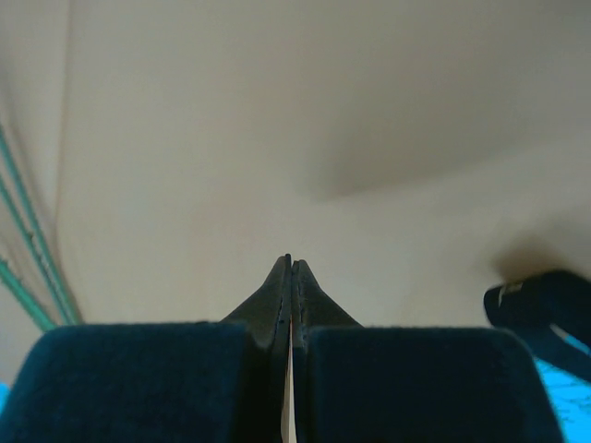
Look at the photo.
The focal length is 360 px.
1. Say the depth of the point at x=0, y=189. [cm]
25.5 centimetres.
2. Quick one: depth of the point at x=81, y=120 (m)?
0.202 metres.
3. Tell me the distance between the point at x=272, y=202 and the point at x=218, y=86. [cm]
6.0 centimetres.
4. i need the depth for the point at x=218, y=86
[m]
0.164 metres.
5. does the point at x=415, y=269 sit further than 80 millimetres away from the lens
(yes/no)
Yes.
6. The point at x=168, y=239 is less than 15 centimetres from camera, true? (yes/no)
No.
